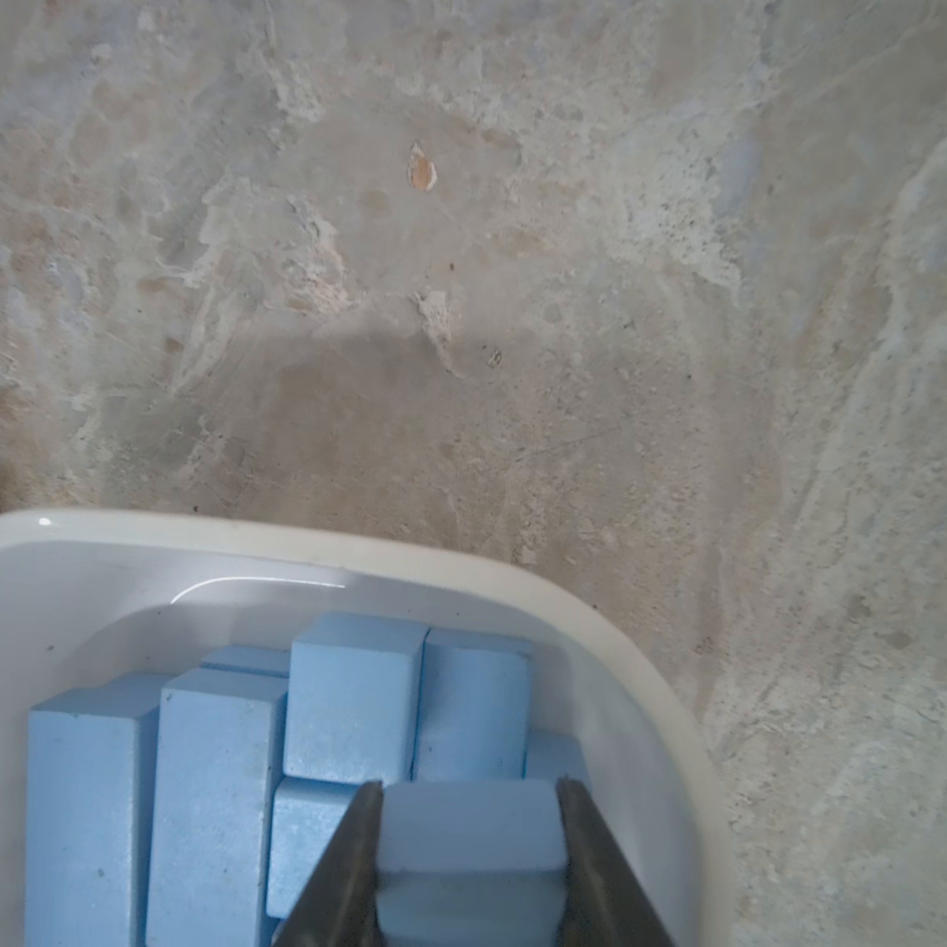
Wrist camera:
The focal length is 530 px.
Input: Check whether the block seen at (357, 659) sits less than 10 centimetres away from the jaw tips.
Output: Yes
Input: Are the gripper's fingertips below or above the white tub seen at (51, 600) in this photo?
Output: Below
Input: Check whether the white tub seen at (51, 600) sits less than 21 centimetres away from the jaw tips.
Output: Yes
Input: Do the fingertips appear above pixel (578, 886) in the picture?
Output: Yes
